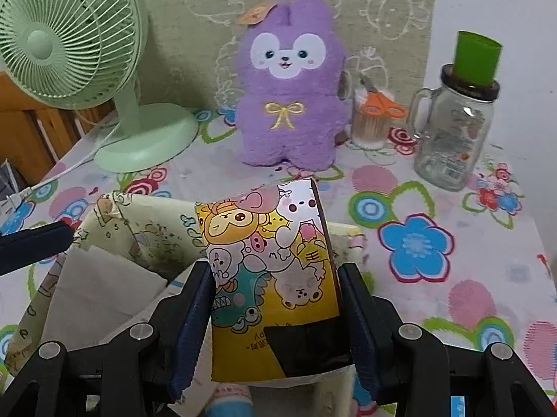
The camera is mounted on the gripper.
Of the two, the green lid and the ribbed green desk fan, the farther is the green lid.
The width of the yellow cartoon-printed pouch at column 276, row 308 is 1.6 inches.
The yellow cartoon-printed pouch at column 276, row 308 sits 3.9 inches from the camera.
